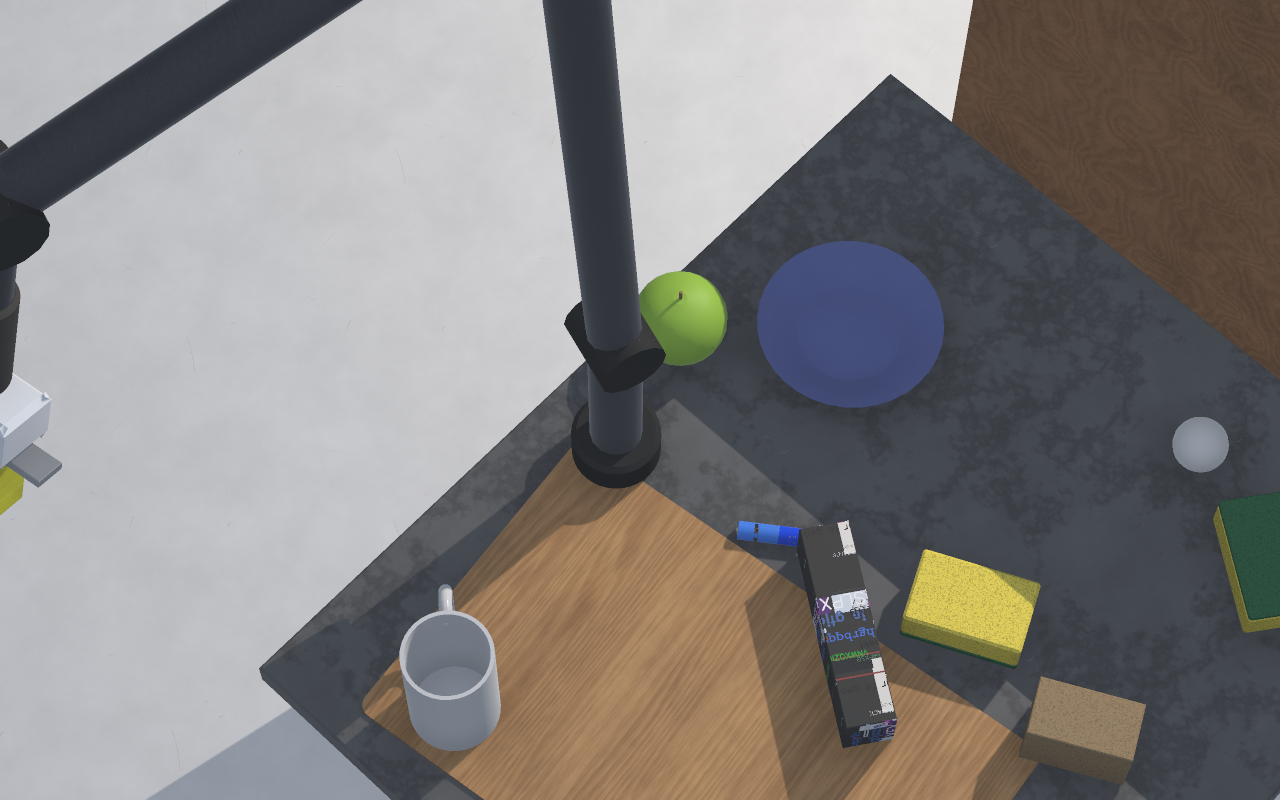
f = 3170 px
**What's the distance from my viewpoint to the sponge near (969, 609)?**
The camera sees the sponge near (969, 609) at a depth of 236 cm.

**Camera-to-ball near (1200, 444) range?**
From the lens, the ball near (1200, 444) is about 241 cm away.

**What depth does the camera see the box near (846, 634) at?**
The box near (846, 634) appears at a camera distance of 234 cm.

